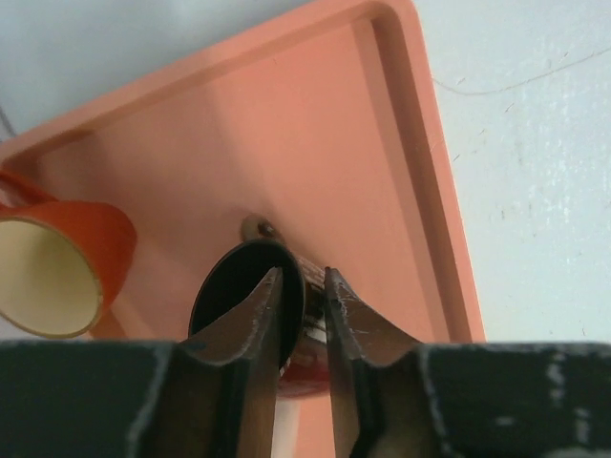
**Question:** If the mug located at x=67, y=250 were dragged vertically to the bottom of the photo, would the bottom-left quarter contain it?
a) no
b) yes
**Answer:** b

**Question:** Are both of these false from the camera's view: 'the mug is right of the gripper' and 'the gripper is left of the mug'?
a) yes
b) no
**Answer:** a

